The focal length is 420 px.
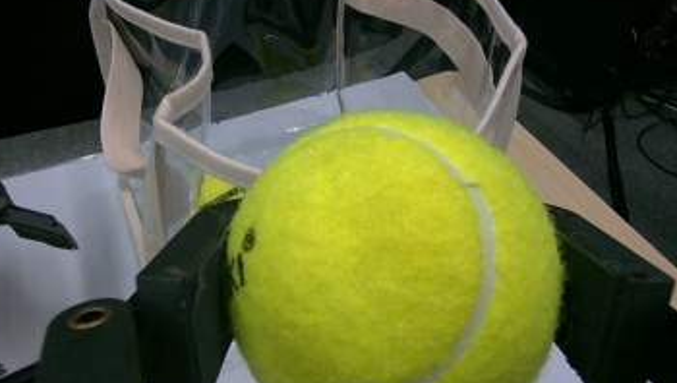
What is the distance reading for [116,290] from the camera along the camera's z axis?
0.341m

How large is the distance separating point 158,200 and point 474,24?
227 mm

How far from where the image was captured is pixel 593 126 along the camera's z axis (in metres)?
1.464

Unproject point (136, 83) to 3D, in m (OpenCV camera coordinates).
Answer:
(-0.134, -0.071, 0.282)

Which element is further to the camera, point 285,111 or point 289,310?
point 285,111

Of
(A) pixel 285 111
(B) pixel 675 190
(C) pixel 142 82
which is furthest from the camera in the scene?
(B) pixel 675 190

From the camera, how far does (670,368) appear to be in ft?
0.210

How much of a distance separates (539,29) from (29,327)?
161.5cm

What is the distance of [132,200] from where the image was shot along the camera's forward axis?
1.294 feet

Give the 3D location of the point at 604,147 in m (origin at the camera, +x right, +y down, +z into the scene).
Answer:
(0.901, -0.147, 1.401)

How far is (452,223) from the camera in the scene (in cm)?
6.2

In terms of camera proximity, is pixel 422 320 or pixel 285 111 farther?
pixel 285 111

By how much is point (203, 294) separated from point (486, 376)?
0.153 ft

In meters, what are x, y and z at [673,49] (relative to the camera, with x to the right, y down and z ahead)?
(1.245, -0.528, 1.535)

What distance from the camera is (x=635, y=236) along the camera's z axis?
1.365 ft

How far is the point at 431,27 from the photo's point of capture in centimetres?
32.3

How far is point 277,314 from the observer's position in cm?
6.7

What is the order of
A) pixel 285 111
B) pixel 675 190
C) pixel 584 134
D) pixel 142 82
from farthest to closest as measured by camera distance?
pixel 584 134
pixel 675 190
pixel 285 111
pixel 142 82

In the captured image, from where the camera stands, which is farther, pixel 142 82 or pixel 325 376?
pixel 142 82

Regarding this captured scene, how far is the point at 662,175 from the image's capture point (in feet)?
4.342

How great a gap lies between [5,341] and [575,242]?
0.388 m

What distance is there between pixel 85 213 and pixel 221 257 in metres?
0.373

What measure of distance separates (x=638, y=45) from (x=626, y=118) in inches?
9.83
